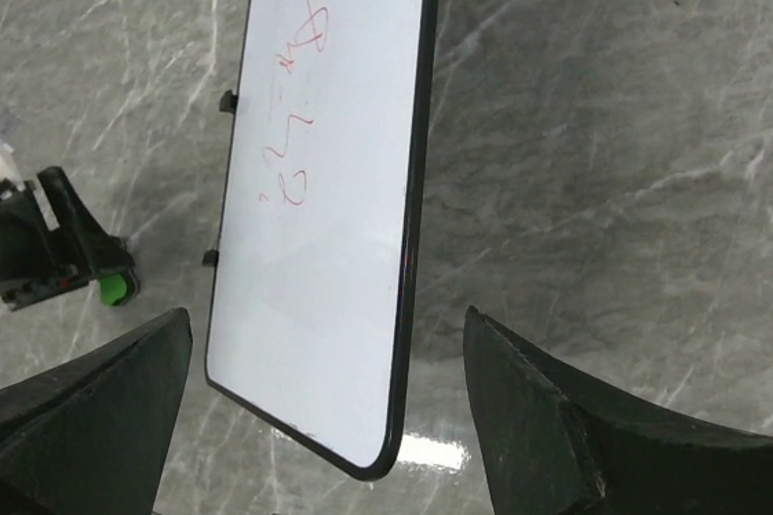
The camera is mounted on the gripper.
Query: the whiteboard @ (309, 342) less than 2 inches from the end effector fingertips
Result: Nope.
